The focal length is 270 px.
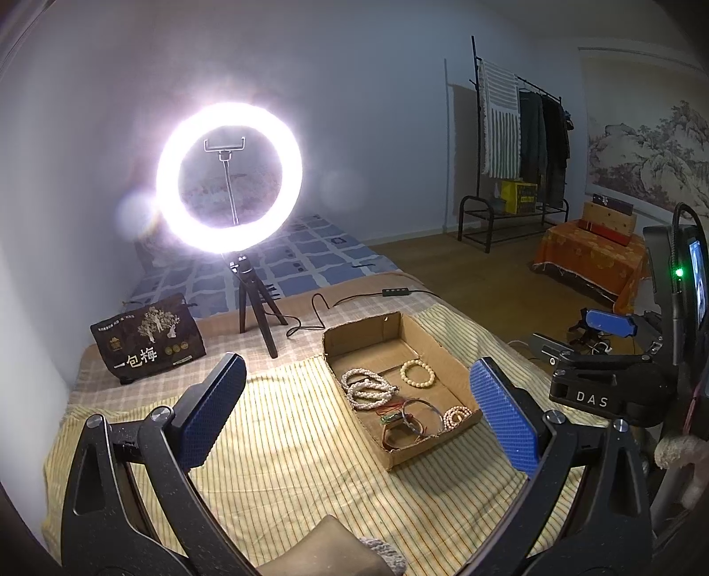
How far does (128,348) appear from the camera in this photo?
0.397m

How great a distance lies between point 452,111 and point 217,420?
2460mm

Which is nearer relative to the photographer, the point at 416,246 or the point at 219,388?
the point at 219,388

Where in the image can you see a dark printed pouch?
[148,336]

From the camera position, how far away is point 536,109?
5.025 feet

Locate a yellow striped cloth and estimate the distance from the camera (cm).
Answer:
[283, 443], 33.3 cm

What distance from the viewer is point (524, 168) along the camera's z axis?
1.965 metres

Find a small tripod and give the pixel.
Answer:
(228,177)

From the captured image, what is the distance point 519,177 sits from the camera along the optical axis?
6.715 ft

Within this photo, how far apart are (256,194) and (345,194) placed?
870 mm

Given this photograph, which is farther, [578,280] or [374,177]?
[374,177]

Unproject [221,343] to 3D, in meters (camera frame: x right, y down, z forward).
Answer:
(-0.299, 0.141, 0.548)

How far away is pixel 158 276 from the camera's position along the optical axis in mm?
955

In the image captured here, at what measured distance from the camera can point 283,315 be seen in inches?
25.32

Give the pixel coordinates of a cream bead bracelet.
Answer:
[418, 373]

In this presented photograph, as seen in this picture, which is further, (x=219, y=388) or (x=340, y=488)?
(x=340, y=488)

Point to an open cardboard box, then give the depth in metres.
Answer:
[440,352], 0.423 metres

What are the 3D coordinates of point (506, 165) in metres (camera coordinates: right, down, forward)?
(1.191, -0.906, 1.780)

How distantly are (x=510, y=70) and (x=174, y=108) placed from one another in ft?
9.346

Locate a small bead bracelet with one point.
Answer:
(456, 414)

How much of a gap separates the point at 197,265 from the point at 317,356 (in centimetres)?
81.9

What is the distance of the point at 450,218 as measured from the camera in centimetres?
226.9

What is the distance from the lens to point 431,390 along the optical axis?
40.8cm
